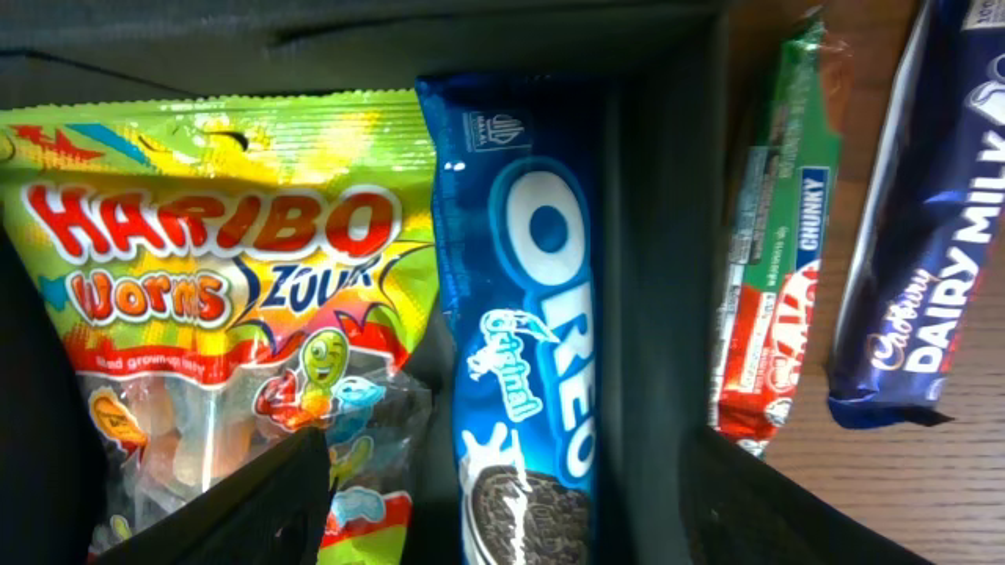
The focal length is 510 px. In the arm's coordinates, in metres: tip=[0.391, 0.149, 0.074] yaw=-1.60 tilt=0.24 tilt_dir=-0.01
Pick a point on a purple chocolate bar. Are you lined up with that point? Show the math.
Purple chocolate bar: at (936, 190)
Spot straight below the gripper: (499, 375)
Offset right in the image ≈ 0.127 m
Offset up in the image ≈ 0.051 m
Image right, in the arm's axes = (cos(yaw), sin(yaw)) = (cos(-1.60), sin(-1.60)) = (-0.029, -1.000)
Image up, in the arm's axes = (-sin(yaw), cos(yaw)) = (1.000, -0.029)
Move = offset right × image right + offset up × image up = 0.127 × (-0.029, -1.000) + 0.051 × (1.000, -0.029) = (0.047, -0.128) m
New position = tip + move = (0.391, 0.149) + (0.047, -0.128) = (0.438, 0.021) m
Distance to move = √(0.047² + (-0.128)²) = 0.136 m
Lined up (within 0.02 m)? 0.136 ≥ 0.02, so no
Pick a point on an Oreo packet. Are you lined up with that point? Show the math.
Oreo packet: at (514, 131)
Spot straight below the gripper: (499, 375)
Offset right in the image ≈ 0.003 m
Offset up in the image ≈ 0.065 m
Image right, in the arm's axes = (cos(yaw), sin(yaw)) = (cos(-1.60), sin(-1.60)) = (-0.029, -1.000)
Image up, in the arm's axes = (-sin(yaw), cos(yaw)) = (1.000, -0.029)
Move = offset right × image right + offset up × image up = 0.003 × (-0.029, -1.000) + 0.065 × (1.000, -0.029) = (0.065, -0.005) m
New position = tip + move = (0.391, 0.149) + (0.065, -0.005) = (0.456, 0.144) m
Distance to move = √(0.065² + (-0.005)²) = 0.065 m
Lined up (within 0.02 m)? 0.065 ≥ 0.02, so no
